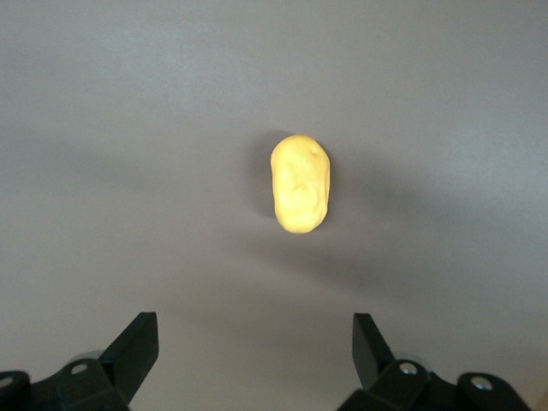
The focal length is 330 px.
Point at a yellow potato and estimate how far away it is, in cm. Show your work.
Pixel: (300, 162)
Edge pixels: (300, 135), (300, 233)
Span in the image = 233 - 135 = 98 px
Actual span ≈ 8.4 cm
Depth = focal length * actual span / span in the image = 330 * 8.4 / 98 = 28.3 cm
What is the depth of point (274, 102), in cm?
31.7
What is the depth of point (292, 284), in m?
0.366
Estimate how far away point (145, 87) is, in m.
0.318
